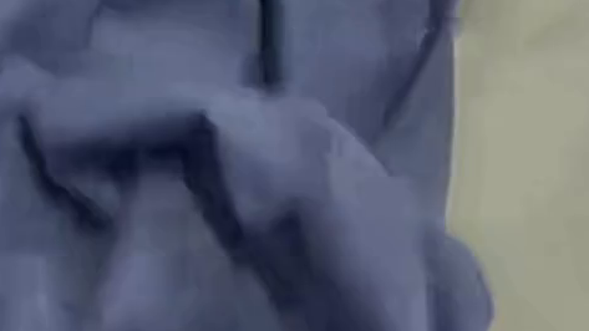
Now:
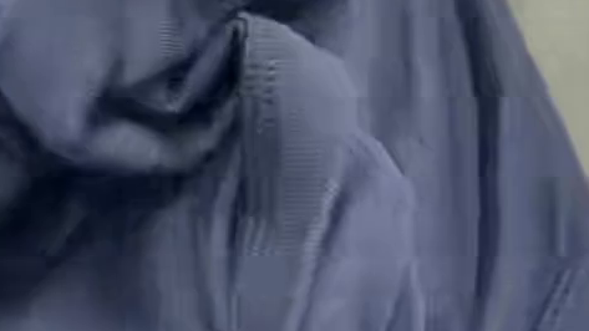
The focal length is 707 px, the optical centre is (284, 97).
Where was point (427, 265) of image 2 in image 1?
out of view
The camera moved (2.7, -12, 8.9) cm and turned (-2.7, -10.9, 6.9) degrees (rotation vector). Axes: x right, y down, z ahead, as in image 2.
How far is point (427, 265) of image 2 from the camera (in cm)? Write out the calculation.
Match in image 1: out of view, so can't triangulate
Depth ≈ 13.9 cm
